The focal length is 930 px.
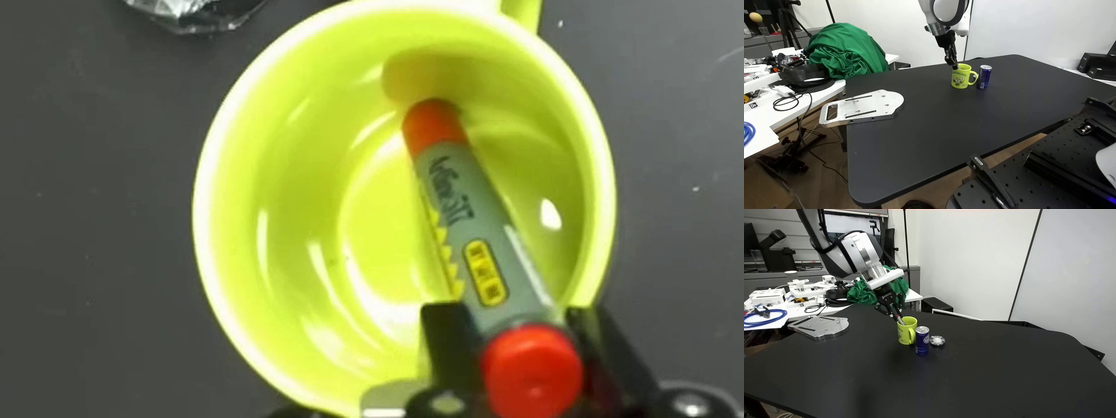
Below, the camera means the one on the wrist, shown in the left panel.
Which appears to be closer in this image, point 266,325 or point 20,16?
point 266,325

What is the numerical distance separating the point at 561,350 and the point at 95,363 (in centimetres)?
20.9

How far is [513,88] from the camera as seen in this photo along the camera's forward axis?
0.21 m

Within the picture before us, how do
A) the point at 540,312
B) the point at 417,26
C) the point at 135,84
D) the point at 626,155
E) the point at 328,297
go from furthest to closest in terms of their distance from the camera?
the point at 135,84
the point at 626,155
the point at 328,297
the point at 417,26
the point at 540,312

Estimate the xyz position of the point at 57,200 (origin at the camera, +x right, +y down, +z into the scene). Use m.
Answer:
(-0.109, -0.003, 0.319)

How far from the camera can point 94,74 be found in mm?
319

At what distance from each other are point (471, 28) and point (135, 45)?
162mm

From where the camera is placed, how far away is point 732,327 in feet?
0.85

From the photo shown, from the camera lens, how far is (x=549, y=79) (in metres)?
0.18

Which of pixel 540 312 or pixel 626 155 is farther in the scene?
pixel 626 155

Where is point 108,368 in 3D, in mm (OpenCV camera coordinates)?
(-89, 54, 310)

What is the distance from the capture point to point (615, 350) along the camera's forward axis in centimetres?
14.8

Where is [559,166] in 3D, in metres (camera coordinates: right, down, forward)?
(0.044, -0.010, 0.219)

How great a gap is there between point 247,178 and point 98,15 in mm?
152

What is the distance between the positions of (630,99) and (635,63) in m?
0.01

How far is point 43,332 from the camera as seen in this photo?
31.7cm

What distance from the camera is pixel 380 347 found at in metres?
0.22

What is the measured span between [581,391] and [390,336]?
79 mm

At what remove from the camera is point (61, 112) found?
1.054 ft

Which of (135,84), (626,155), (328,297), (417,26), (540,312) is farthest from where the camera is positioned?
(135,84)

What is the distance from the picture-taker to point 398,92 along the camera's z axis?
221mm

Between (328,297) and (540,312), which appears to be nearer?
(540,312)

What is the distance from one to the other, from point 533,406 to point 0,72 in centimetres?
25.3
